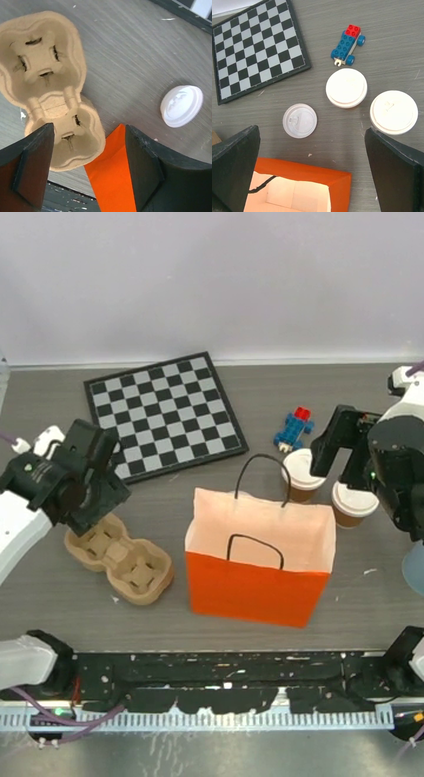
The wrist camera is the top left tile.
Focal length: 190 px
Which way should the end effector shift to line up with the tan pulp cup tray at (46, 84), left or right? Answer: left
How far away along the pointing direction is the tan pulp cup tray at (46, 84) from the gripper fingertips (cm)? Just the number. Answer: 10.2
